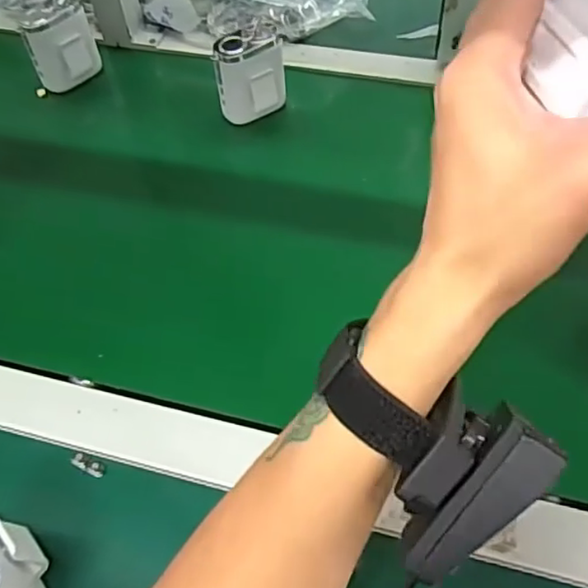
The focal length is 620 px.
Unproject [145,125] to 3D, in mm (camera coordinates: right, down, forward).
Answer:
(-188, -213, 767)

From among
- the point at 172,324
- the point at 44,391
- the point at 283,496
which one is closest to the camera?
the point at 283,496

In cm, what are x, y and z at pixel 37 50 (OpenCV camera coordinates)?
(-26.0, -24.7, 60.9)

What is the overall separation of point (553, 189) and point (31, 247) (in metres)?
0.526

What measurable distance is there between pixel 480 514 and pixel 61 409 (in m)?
0.303

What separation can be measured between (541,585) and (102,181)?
0.546 metres

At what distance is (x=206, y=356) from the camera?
2.675 feet

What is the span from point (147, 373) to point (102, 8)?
425mm

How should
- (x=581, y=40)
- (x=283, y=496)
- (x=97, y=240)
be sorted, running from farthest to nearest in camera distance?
(x=97, y=240), (x=283, y=496), (x=581, y=40)

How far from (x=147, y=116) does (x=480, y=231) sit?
63.8 centimetres

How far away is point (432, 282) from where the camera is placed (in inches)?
8.94

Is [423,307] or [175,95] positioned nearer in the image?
[423,307]

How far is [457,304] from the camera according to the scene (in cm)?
22.4

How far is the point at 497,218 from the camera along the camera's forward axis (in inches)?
8.17

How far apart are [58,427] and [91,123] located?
396 mm

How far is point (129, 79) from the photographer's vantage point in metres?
0.729

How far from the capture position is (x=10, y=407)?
43.9 centimetres

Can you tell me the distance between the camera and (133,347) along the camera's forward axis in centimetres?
73.2

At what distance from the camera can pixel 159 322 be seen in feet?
2.475

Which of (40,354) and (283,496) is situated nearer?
(283,496)

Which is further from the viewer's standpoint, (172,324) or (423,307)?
(172,324)

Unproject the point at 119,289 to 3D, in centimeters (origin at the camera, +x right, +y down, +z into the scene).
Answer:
(-19.6, -0.7, 70.5)

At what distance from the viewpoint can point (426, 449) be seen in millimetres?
234
